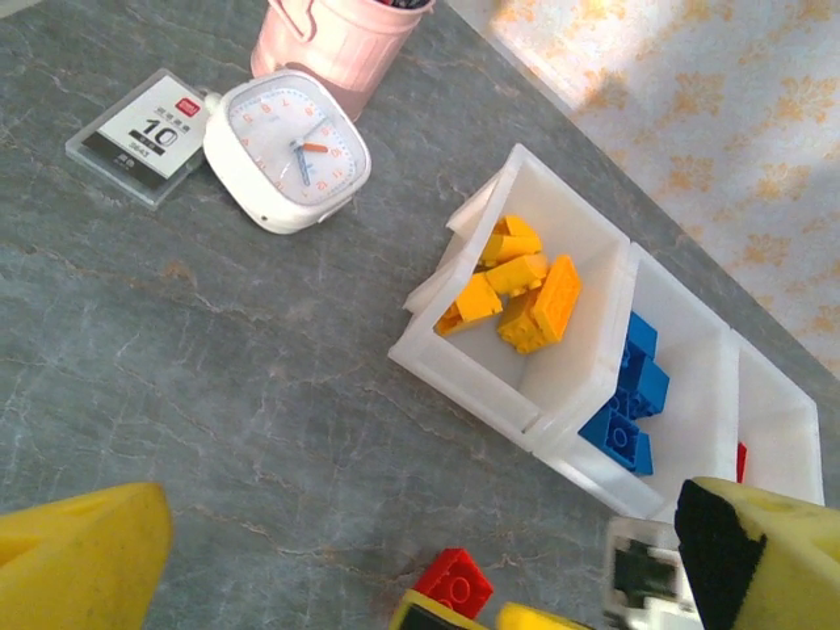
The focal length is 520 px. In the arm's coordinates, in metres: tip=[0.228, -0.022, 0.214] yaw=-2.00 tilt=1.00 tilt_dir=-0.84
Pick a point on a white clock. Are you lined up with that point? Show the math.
White clock: at (286, 152)
Going straight down, the gripper lands at: (206, 536)
Offset right in the image ≈ 0.006 m
Offset up in the image ≈ 0.222 m
Image right, in the arm's axes = (cos(yaw), sin(yaw)) = (cos(-2.00), sin(-2.00)) = (-0.416, -0.909)
Image up, in the arm's axes = (-sin(yaw), cos(yaw)) = (0.909, -0.416)
Move = offset right × image right + offset up × image up = 0.006 × (-0.416, -0.909) + 0.222 × (0.909, -0.416) = (0.199, -0.098) m
Target = tip + move = (0.228, -0.022) + (0.199, -0.098) = (0.427, -0.120) m
Length of the move = √(0.199² + (-0.098)²) = 0.222 m
Lined up (within 0.02 m)? 0.222 ≥ 0.02, so no
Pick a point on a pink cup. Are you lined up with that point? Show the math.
Pink cup: at (341, 41)
Going straight down, the gripper lands at: (206, 536)
Offset right in the image ≈ 0.021 m
Offset up in the image ≈ 0.285 m
Image right, in the arm's axes = (cos(yaw), sin(yaw)) = (cos(-2.00), sin(-2.00)) = (-0.416, -0.909)
Image up, in the arm's axes = (-sin(yaw), cos(yaw)) = (0.909, -0.416)
Move = offset right × image right + offset up × image up = 0.021 × (-0.416, -0.909) + 0.285 × (0.909, -0.416) = (0.250, -0.138) m
Target = tip + move = (0.228, -0.022) + (0.250, -0.138) = (0.478, -0.160) m
Length of the move = √(0.250² + (-0.138)²) = 0.286 m
Lined up (within 0.02 m)? 0.286 ≥ 0.02, so no
